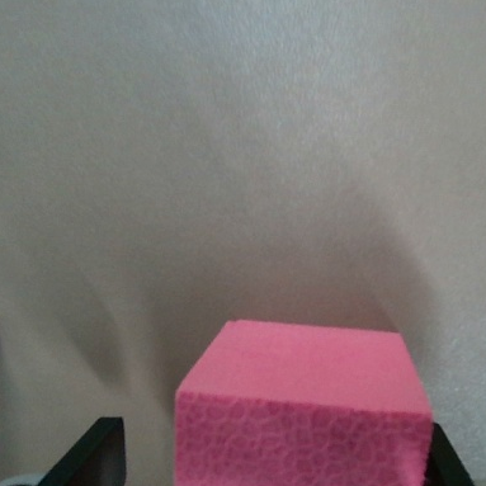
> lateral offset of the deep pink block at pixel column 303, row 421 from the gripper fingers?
1.1cm right
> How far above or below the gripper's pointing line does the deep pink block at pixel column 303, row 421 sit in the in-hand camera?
3.0cm up
